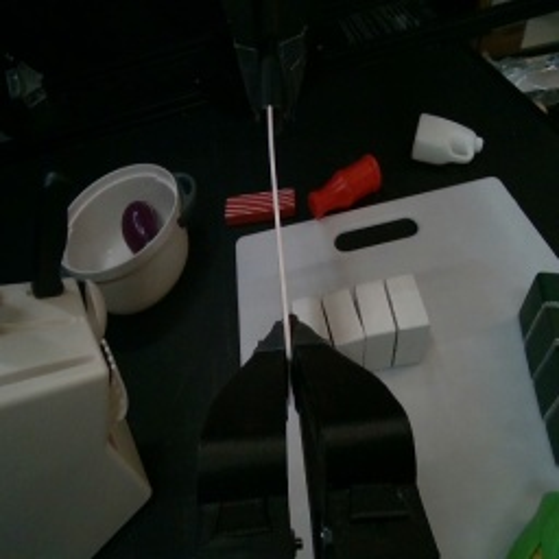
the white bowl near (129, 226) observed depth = 36.4 cm
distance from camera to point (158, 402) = 31.2 cm
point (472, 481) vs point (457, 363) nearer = Point (472, 481)
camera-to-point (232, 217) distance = 41.3 cm
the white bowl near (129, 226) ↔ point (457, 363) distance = 33.4 cm
